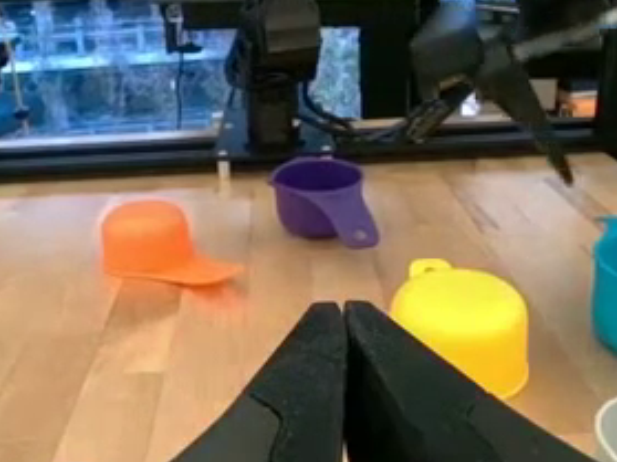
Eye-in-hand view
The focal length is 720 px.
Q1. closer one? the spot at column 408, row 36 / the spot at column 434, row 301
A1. The spot at column 434, row 301.

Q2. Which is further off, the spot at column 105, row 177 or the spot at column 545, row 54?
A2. The spot at column 105, row 177.

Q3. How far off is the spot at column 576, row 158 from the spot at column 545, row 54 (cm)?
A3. 39.0 cm.

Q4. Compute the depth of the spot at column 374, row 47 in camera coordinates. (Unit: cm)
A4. 112.8 cm.

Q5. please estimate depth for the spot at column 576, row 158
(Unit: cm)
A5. 76.9 cm.

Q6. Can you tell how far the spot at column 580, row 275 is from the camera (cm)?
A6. 52.5 cm.

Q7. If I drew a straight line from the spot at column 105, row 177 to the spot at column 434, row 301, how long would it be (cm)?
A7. 47.3 cm.

